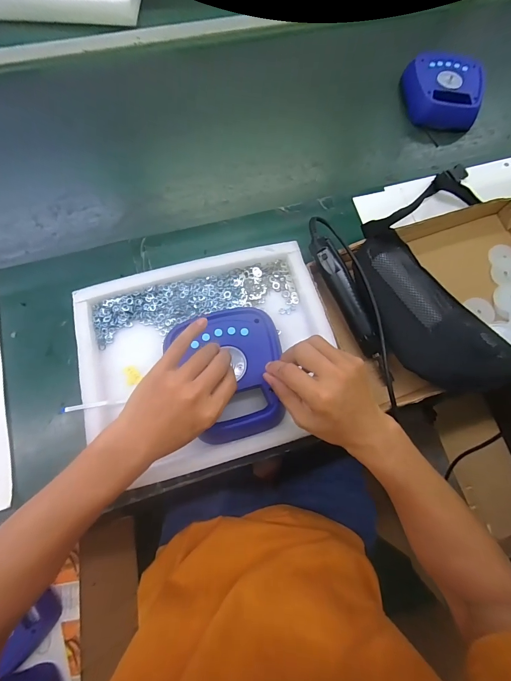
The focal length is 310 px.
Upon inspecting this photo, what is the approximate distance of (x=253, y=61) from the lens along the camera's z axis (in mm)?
704

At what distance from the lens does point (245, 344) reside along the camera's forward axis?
0.426m

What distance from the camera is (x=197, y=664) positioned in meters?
0.293

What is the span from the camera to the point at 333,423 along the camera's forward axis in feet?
1.083

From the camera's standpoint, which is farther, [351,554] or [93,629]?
[93,629]

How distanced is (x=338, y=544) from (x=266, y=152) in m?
0.723

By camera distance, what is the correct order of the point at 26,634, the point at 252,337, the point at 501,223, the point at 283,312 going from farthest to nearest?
the point at 26,634
the point at 501,223
the point at 283,312
the point at 252,337

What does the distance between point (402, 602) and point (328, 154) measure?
3.792 ft

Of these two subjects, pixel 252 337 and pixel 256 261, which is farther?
pixel 256 261

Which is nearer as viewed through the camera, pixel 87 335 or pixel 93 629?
pixel 87 335

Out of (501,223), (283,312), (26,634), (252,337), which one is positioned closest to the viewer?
(252,337)

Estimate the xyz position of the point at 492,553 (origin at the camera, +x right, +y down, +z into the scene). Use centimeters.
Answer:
(26.9, 24.1, 34.7)

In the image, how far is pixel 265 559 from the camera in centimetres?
42.4

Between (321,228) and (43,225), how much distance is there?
1.591 feet

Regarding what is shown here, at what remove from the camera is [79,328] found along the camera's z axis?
44.3cm

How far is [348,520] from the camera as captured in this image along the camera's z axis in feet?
1.943

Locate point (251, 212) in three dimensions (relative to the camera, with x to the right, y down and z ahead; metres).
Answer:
(-0.008, -0.238, 0.570)

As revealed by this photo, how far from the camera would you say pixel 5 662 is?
2.010ft

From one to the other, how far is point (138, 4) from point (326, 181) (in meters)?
0.626

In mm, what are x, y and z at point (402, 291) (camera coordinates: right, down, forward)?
(228, -75, 474)

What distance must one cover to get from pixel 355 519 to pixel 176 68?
1023 mm

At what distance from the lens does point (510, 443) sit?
2.746 feet

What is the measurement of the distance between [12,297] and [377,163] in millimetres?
709
